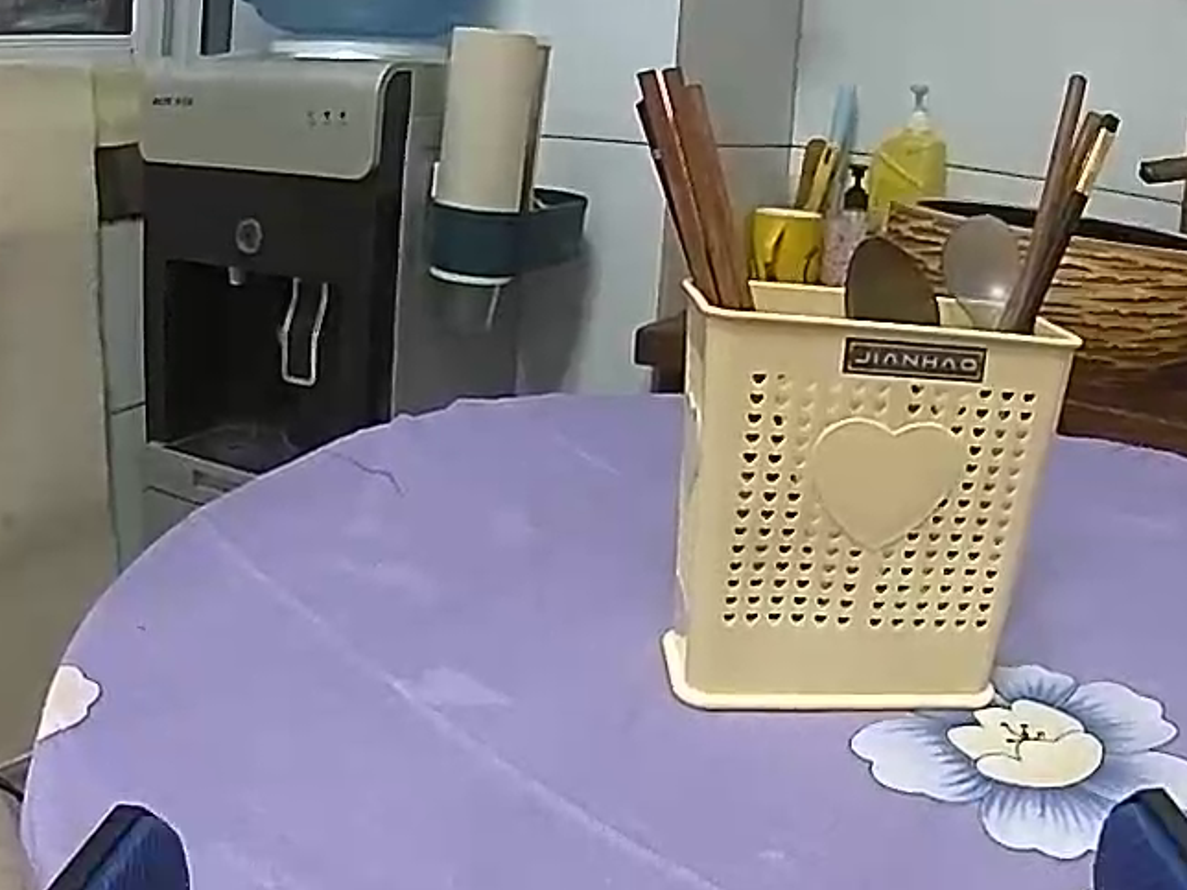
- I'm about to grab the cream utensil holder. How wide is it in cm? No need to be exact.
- 14cm.
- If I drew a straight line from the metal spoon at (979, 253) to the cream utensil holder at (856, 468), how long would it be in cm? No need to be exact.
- 12cm.
